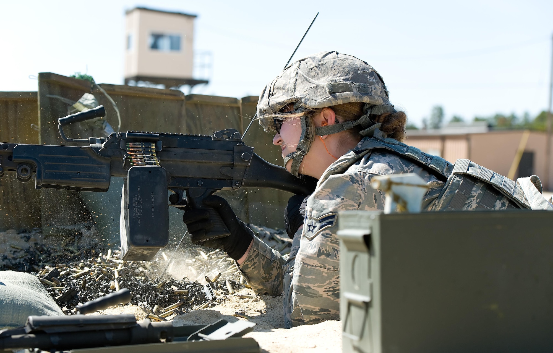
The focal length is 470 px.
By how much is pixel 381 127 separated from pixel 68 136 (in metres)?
2.86

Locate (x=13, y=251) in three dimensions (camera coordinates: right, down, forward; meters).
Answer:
(-2.03, 0.58, 3.67)

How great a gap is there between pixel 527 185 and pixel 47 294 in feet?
8.23

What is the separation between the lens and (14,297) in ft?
6.12

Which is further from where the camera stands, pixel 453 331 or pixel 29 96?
pixel 29 96

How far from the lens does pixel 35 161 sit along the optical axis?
264 cm

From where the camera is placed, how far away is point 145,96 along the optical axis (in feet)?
15.8

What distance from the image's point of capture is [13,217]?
13.2ft

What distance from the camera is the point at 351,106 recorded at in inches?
106

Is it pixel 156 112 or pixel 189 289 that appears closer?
pixel 189 289

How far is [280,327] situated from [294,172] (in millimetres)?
942

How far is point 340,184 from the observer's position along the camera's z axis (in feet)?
7.30

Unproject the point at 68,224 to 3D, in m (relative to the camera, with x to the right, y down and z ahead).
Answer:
(-1.80, 0.41, 4.11)

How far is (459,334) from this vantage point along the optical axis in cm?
119

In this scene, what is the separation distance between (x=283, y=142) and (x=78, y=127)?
89.2 inches

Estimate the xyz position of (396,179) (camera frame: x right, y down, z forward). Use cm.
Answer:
(30, 1, 117)

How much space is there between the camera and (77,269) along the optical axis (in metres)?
3.46

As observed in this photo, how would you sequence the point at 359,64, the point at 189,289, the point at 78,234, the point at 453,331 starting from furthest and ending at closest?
the point at 78,234, the point at 189,289, the point at 359,64, the point at 453,331

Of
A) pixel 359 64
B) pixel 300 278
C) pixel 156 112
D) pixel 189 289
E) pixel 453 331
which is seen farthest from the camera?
pixel 156 112

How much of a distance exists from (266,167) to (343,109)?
76 centimetres

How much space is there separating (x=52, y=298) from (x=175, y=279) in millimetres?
970

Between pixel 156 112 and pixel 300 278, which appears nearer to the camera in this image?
pixel 300 278

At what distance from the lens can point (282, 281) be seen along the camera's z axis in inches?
134
